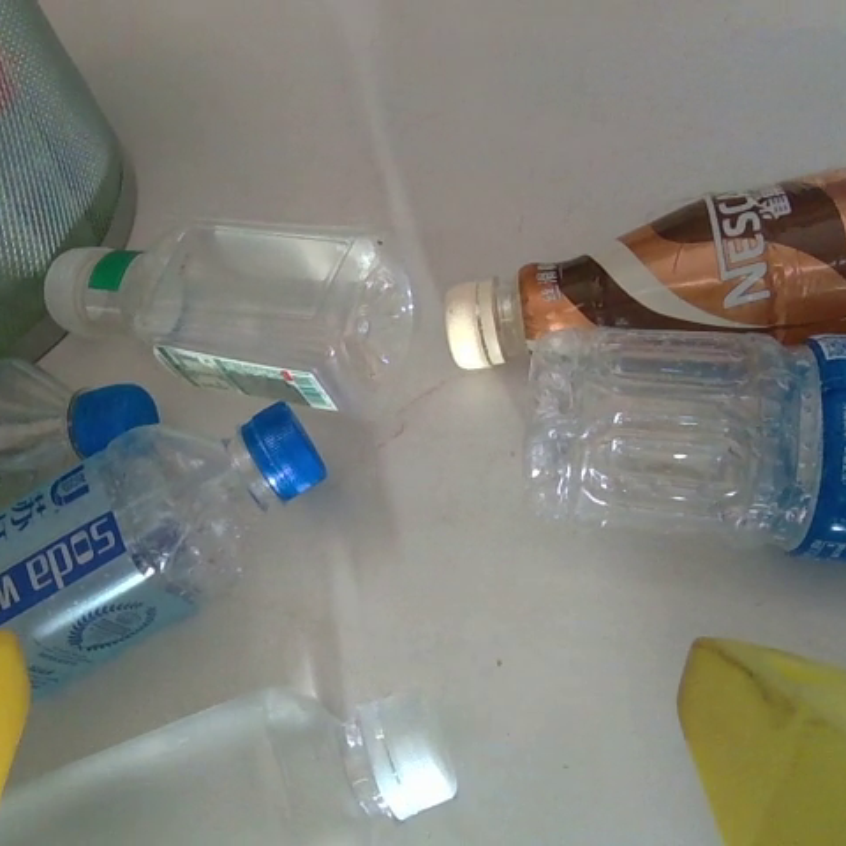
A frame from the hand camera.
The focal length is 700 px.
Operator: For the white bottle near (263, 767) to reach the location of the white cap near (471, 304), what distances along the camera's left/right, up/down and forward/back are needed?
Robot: Right 0.072 m, then up 0.157 m, then forward 0.020 m.
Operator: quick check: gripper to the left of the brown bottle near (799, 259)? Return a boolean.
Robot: True
